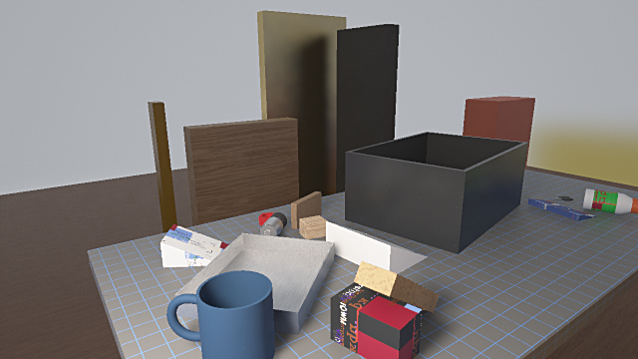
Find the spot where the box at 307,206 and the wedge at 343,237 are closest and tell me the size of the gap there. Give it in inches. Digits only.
4.0
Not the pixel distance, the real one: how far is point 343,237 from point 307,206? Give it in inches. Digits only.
6.3
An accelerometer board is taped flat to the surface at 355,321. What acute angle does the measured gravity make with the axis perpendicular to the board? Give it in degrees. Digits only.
90
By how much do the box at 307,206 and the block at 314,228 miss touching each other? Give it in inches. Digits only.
0.7
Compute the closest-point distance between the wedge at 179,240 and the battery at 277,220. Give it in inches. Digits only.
2.1
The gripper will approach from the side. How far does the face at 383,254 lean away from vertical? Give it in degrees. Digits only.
0
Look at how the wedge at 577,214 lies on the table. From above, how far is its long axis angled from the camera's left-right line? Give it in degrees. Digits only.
66
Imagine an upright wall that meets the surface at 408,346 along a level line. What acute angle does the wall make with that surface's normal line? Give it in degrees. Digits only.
90
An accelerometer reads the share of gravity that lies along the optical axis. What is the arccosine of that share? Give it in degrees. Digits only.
74
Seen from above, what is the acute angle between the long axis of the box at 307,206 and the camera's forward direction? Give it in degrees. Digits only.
32
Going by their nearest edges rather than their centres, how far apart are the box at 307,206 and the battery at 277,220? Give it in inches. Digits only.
0.3
